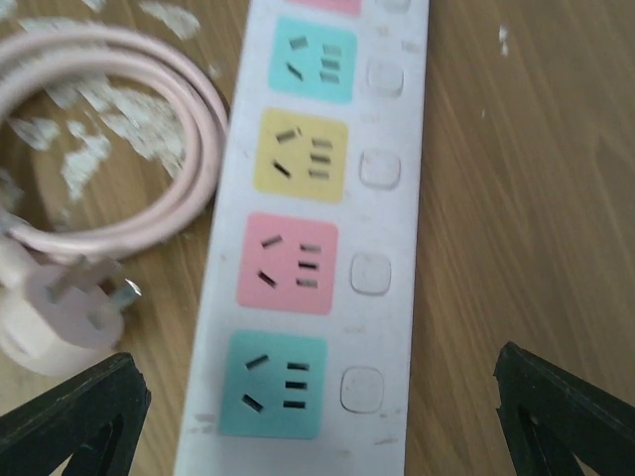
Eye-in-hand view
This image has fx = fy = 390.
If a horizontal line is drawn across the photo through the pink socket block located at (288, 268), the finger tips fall below it.
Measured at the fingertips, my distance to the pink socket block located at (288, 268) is 5.1cm.
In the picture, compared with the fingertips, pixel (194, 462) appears lower.
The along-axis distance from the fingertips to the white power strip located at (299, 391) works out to 2.5cm.
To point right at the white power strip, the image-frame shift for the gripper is down.
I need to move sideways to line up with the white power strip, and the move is 0.7cm left.
